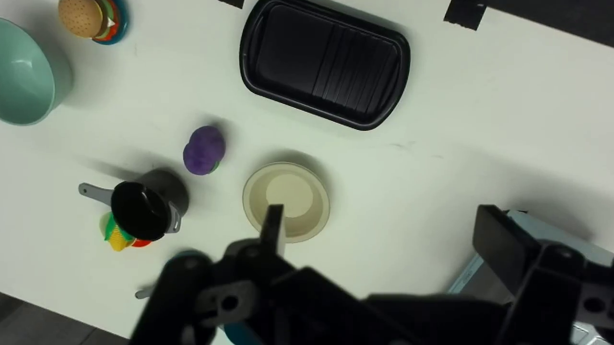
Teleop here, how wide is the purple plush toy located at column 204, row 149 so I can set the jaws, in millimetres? About 60 millimetres, judging by the image.
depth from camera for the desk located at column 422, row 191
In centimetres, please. 61.2 centimetres from the camera.
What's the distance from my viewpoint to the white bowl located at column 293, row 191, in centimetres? Approximately 64.4 centimetres.
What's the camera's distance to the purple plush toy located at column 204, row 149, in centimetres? It's roughly 57.0 centimetres from the lens.
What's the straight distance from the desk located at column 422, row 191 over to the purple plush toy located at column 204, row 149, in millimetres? Roughly 375 millimetres.
